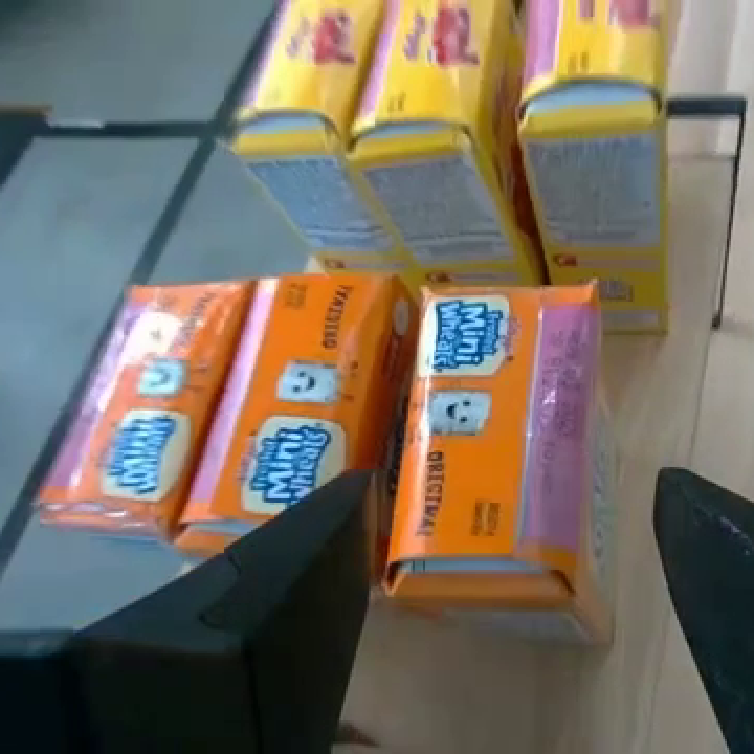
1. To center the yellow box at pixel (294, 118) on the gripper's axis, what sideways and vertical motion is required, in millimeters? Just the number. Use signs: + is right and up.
(-62, 61)
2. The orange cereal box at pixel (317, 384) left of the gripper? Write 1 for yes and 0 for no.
1
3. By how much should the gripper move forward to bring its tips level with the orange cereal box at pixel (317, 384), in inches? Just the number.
2.2
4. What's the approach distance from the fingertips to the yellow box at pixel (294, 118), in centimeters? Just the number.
12.4
